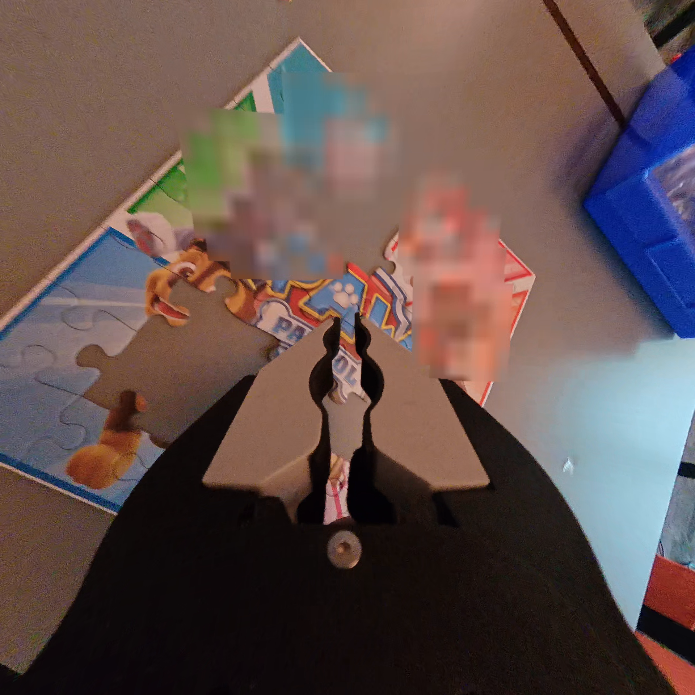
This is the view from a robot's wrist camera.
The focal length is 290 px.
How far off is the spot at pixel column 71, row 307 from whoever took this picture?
126 mm

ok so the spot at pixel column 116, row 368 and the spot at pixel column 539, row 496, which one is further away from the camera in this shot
The spot at pixel column 116, row 368

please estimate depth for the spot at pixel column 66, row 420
121 mm

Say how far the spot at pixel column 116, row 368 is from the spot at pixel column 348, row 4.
271 mm

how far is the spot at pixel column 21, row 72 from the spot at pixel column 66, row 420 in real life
153 mm

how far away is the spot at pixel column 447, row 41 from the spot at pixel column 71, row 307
316 mm

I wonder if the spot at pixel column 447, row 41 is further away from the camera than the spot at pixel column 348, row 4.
Yes

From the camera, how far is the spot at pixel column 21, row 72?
128 mm

